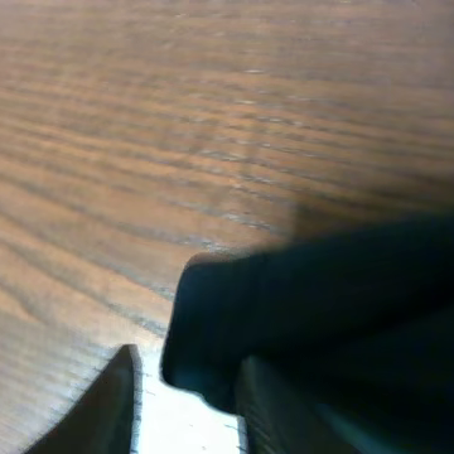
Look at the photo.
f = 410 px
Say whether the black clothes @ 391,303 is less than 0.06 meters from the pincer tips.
No

